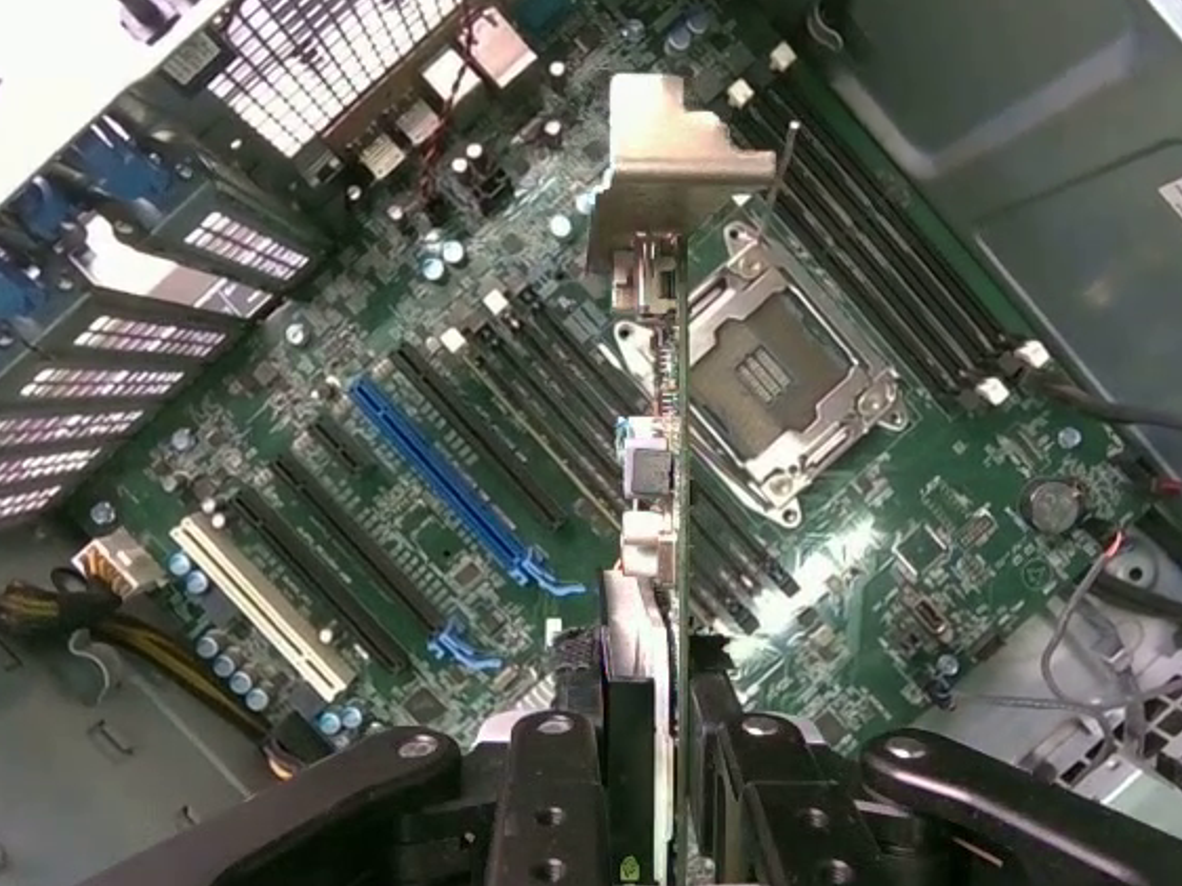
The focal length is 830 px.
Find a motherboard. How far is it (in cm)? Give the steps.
Position in the image: (373, 504)
Edges: (319, 727), (907, 184)
Apparent size = sqrt((907 - 319)^2 + (727 - 184)^2) = 800 px
True size ≈ 30.6 cm
Distance = focal length * true size / apparent size = 830 * 30.6 / 800 = 31.7 cm
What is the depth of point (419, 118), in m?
0.29
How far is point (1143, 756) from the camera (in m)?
0.31
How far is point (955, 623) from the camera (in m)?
0.32
